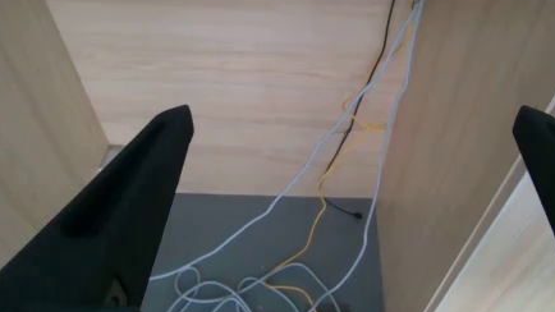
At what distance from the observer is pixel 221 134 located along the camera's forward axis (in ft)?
3.676

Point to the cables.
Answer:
(299,269)

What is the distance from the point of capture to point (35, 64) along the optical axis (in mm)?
873

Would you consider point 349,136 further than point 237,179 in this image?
No

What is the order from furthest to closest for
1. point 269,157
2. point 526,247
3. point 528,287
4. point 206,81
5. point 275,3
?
point 269,157, point 206,81, point 275,3, point 528,287, point 526,247

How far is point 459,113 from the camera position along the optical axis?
1.887 ft

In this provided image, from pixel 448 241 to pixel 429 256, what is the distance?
0.355 feet

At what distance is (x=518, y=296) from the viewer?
24.34 inches

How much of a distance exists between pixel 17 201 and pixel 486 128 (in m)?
0.829

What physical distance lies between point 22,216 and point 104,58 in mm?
360

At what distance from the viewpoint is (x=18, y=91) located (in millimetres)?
833

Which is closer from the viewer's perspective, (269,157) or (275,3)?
(275,3)

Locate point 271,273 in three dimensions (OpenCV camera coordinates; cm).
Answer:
(-1.3, 30.8, 114.9)

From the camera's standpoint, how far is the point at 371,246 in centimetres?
117.1

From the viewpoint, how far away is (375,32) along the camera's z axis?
0.850 metres

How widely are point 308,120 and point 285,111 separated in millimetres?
62

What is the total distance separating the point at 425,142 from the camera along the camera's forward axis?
741 mm

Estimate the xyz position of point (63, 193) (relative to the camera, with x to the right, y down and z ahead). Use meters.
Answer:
(-0.467, 0.082, 1.003)
